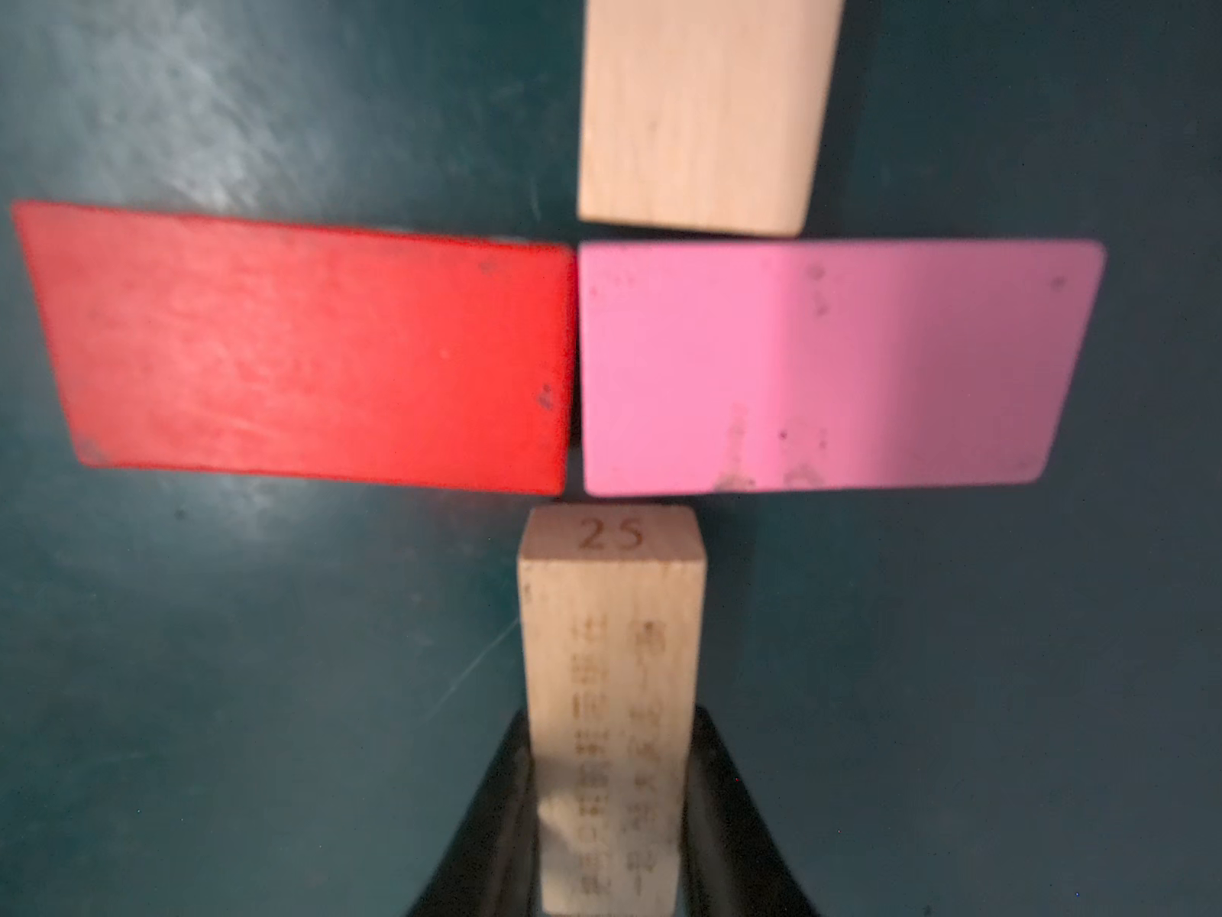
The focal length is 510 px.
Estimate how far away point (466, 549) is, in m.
0.088
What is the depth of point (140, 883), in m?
0.111
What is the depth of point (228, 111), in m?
0.066
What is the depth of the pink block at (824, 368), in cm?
6.7
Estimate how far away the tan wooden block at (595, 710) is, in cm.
7.4
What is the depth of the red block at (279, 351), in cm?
5.9
